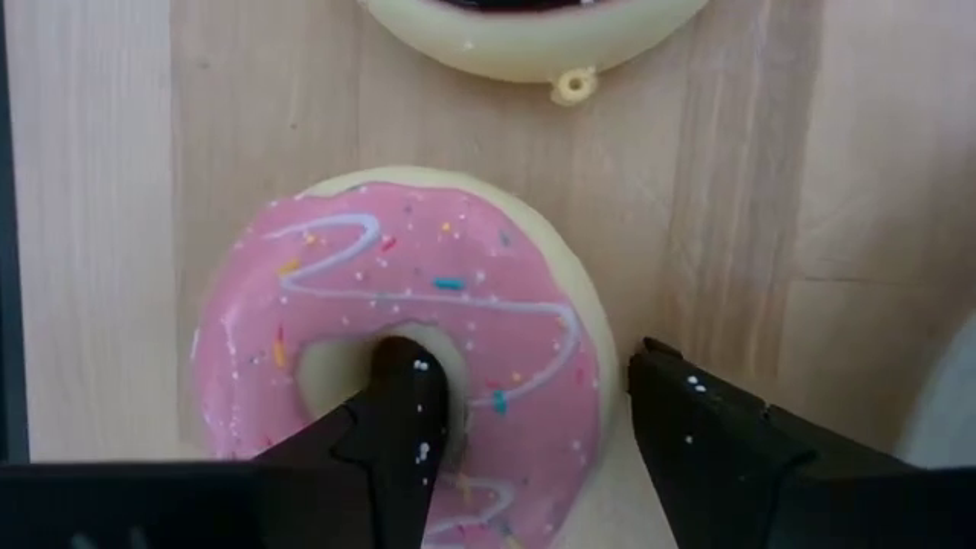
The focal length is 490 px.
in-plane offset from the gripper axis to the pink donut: left by 0.03 m, up by 0.03 m
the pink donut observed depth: 0.08 m
